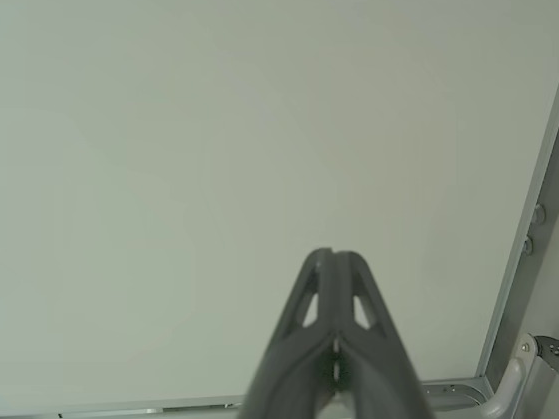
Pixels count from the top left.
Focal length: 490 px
[INFO] point x=123, y=416 depth estimate: 0.951 metres
[INFO] point x=122, y=395 depth estimate: 0.972 metres
[INFO] point x=126, y=275 depth estimate: 0.822 metres
[INFO] point x=193, y=100 depth estimate: 0.683 metres
[INFO] point x=179, y=114 depth estimate: 0.693 metres
[INFO] point x=78, y=239 depth estimate: 0.783 metres
[INFO] point x=1, y=83 camera range: 0.667 metres
